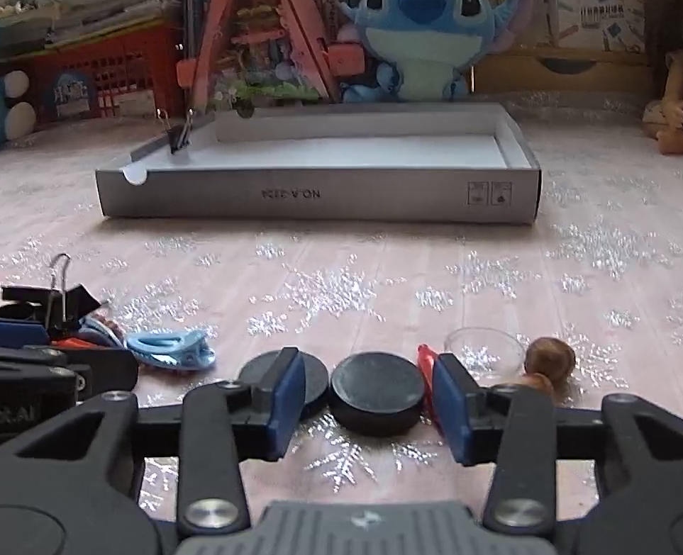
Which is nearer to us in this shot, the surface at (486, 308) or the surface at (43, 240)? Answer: The nearer one is the surface at (486, 308).
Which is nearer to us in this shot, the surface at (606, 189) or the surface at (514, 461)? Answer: The nearer one is the surface at (514, 461).
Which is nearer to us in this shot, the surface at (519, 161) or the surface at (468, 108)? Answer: The nearer one is the surface at (519, 161).
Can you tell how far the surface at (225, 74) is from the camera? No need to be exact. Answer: Estimated at 57 centimeters.
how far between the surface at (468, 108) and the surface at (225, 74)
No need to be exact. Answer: They're about 28 centimeters apart.
